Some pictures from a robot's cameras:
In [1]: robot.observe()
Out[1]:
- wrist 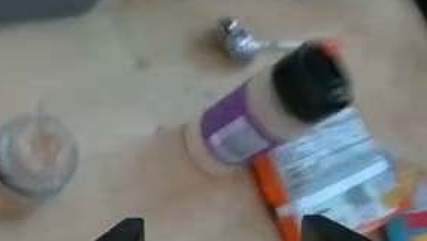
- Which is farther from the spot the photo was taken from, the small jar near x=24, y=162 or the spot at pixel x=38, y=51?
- I think the spot at pixel x=38, y=51.
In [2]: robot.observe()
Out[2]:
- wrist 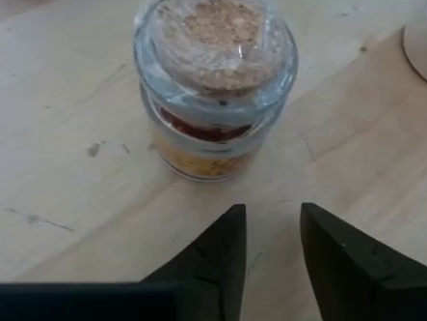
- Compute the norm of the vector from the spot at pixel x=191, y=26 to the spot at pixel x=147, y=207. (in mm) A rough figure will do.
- Somewhere around 63 millimetres.
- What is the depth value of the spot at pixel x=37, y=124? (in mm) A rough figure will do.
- It's about 114 millimetres away.
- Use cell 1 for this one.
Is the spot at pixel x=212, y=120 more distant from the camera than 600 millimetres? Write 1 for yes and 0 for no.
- 0
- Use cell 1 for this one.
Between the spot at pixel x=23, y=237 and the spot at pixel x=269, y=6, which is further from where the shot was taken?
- The spot at pixel x=269, y=6 is deeper.
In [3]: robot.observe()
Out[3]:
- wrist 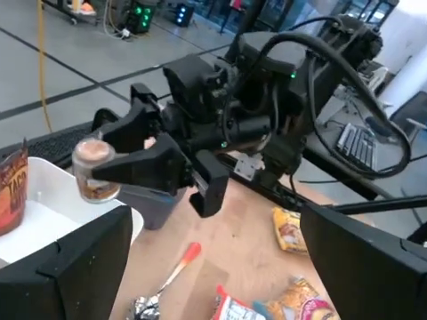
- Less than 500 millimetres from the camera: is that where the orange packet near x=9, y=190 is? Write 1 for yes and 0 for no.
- 1
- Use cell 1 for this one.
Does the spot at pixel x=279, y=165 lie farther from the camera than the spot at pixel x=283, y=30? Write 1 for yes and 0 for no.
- 0
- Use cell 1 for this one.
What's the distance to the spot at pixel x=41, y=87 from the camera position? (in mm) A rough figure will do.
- The spot at pixel x=41, y=87 sits about 285 millimetres away.
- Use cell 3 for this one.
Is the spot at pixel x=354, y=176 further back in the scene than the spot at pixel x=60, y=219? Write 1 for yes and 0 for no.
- 1
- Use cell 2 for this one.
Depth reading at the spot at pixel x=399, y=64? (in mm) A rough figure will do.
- The depth is 137 millimetres.
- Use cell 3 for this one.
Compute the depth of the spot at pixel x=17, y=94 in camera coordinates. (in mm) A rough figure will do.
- That's 2020 millimetres.
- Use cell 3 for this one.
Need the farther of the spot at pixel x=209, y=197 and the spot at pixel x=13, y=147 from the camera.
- The spot at pixel x=13, y=147.
